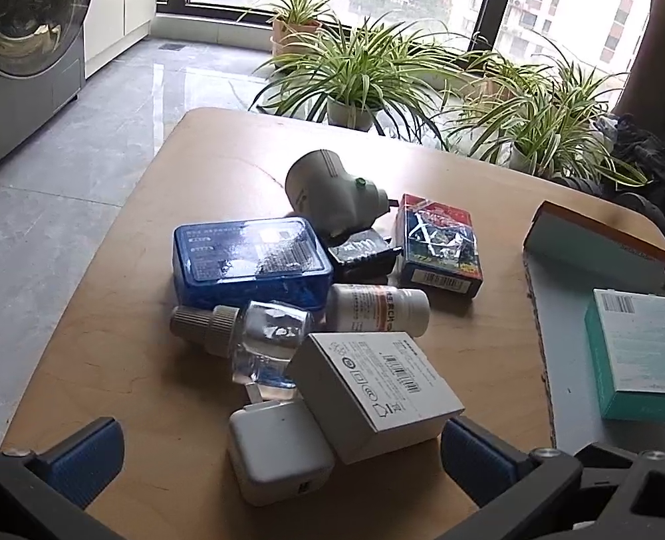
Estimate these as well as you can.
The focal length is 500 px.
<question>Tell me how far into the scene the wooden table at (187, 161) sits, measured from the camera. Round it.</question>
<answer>About 16 in.</answer>
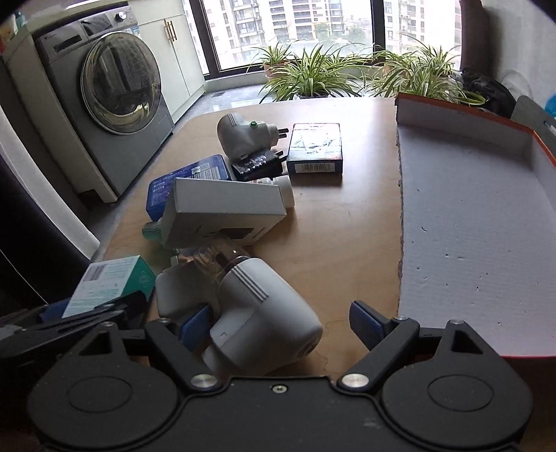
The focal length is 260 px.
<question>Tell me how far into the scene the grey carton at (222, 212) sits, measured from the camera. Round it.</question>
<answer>About 6 in.</answer>
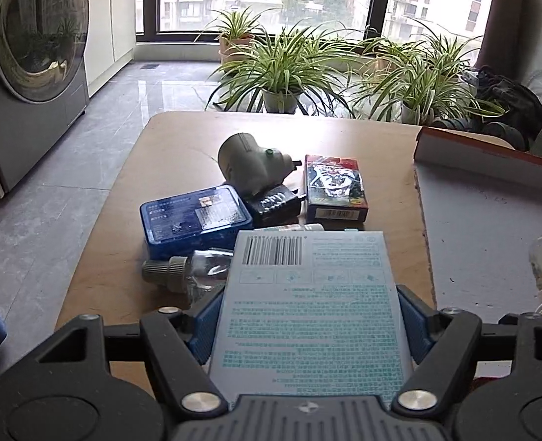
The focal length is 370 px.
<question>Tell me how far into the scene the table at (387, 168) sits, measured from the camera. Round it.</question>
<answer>About 17 in.</answer>
